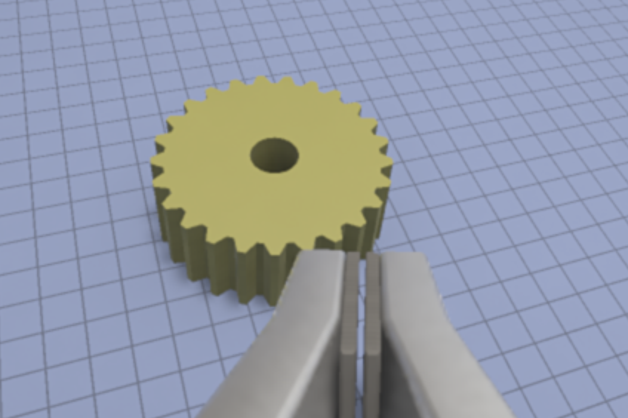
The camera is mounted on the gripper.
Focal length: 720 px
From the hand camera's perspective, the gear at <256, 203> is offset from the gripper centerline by 0.4 cm up.
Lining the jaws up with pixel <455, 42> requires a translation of 3.0 cm to the right and 2.3 cm up.
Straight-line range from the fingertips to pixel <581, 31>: 16.2 cm.
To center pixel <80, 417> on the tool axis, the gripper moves 5.6 cm to the left and 3.0 cm down.
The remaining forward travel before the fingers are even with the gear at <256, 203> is 3.5 cm.
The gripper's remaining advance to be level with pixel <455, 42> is 12.8 cm.
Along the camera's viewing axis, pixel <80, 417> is 14.2 cm out.
